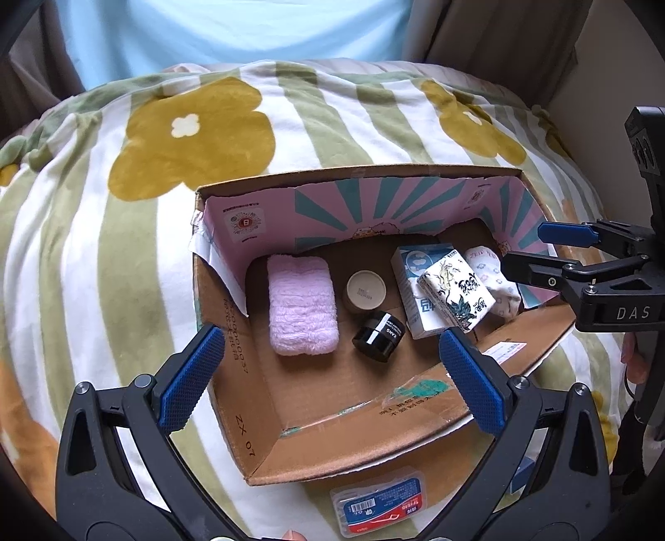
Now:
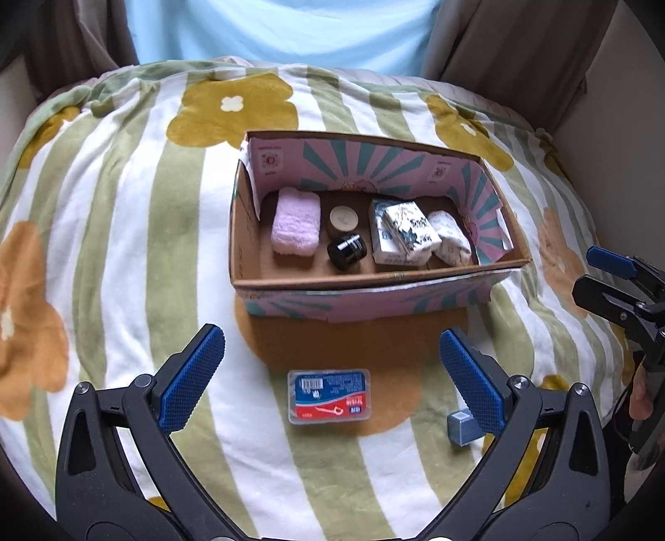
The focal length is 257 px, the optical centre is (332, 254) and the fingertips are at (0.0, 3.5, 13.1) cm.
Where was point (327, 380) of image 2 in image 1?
[379, 498]
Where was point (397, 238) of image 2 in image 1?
[443, 311]
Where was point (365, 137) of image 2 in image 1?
[387, 169]
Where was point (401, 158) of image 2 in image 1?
[435, 189]
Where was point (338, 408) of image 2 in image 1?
[394, 515]
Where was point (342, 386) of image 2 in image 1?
[396, 497]
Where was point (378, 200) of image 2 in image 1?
[406, 248]
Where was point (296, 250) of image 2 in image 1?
[310, 352]
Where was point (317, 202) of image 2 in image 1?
[326, 272]
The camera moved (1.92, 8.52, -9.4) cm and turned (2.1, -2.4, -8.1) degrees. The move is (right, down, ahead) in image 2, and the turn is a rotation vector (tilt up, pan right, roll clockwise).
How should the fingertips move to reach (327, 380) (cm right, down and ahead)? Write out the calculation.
In image 1: (379, 498)
Lens distortion: too large to triangulate
Depth ≈ 21.7 cm
Right of the camera ≈ -0.5 cm
Down from the camera ≈ 11.6 cm
Offset = (right, down, depth) − fingertips = (-0.5, 11.6, 21.7) − (0.0, 3.5, 13.1) = (-0.5, 8.1, 8.6) cm
Between the fingers? no
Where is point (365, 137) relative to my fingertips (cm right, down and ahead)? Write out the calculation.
In image 1: (387, 169)
Lens distortion: too large to triangulate
Depth ≈ 27.4 cm
Right of the camera ≈ 3.8 cm
Down from the camera ≈ -13.5 cm
Offset = (right, down, depth) − fingertips = (3.8, -13.5, 27.4) − (0.0, 3.5, 13.1) = (3.8, -17.0, 14.3) cm
Between the fingers? no
